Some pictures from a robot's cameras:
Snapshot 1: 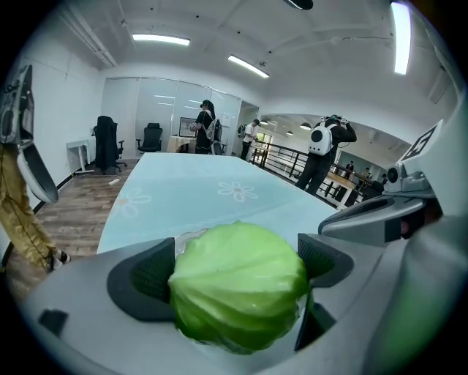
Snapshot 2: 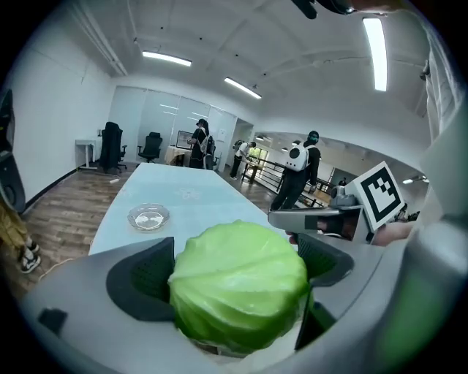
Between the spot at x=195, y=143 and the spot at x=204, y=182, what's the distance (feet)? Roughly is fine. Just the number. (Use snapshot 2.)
5

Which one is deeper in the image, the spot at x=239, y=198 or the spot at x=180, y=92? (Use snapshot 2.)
spot at x=180, y=92

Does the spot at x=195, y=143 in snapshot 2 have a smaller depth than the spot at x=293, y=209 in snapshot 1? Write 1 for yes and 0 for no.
0

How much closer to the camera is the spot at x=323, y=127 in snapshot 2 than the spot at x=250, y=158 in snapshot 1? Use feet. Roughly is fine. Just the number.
6

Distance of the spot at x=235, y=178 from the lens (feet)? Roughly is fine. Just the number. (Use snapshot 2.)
14

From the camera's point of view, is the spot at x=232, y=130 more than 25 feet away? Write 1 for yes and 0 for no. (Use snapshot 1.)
0

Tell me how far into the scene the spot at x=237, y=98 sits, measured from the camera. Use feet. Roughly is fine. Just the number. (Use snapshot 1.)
11

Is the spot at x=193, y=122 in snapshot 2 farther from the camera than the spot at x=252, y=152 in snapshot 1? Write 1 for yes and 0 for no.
0

